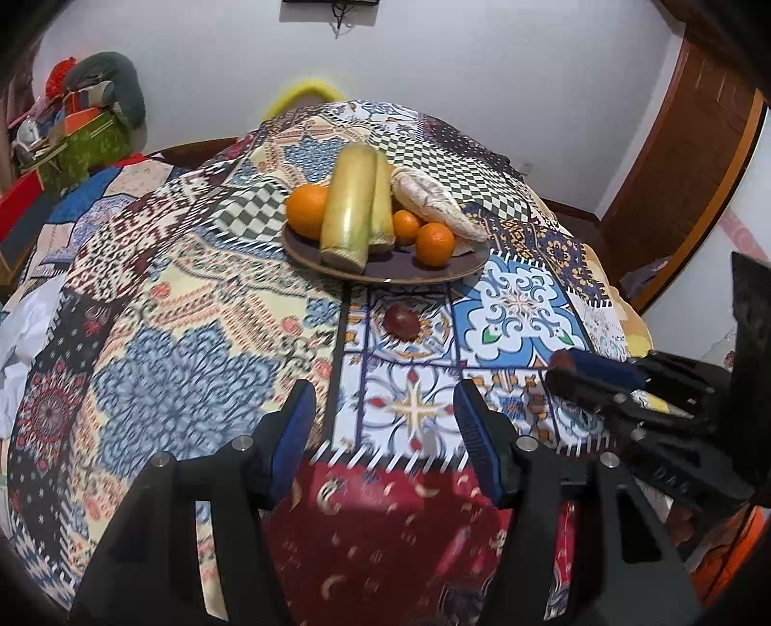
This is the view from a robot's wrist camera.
If you stretched a string from the patchwork cloth located at 186,327 straight to the fruit located at 434,244, how long would it be?
Answer: 197 millimeters
Before the grasp: does the fruit located at 434,244 fit within a 60 millimeters grip aperture? (yes/no)
Answer: Yes
hey which is further back, the brown plate or the patchwork cloth located at 186,327
Answer: The brown plate
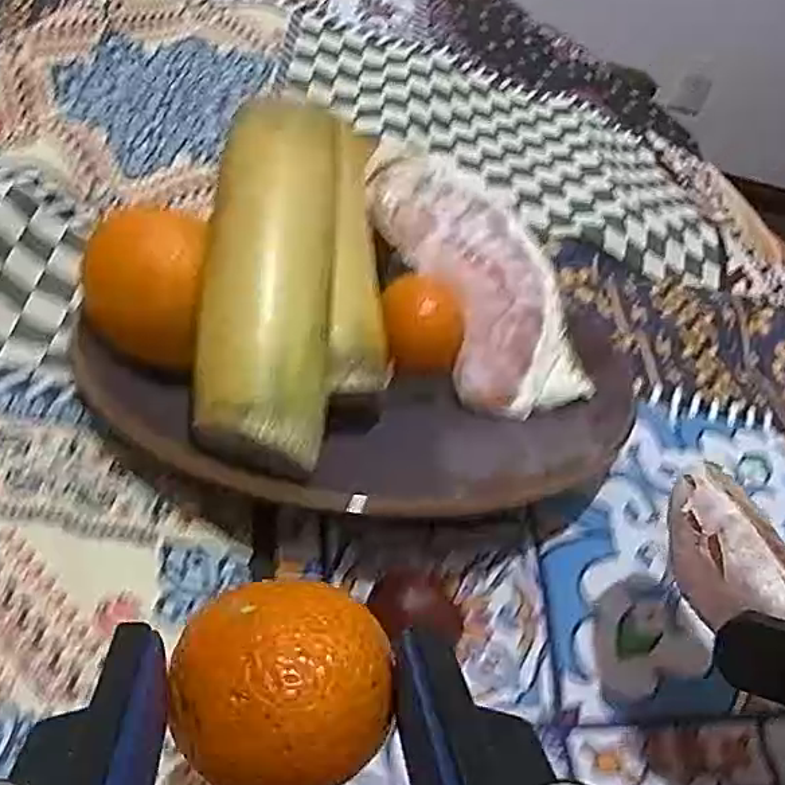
If you stretched a string from the long yellow-green fruit located at 272,229 straight to the brown plate located at 429,460, how long would it be?
Answer: 84 millimeters
Before the grasp: does the long yellow-green fruit located at 272,229 fit within a 70 millimeters grip aperture? (yes/no)
Answer: Yes
hey which is further back, the brown plate or the large orange located at 280,672
Answer: The brown plate
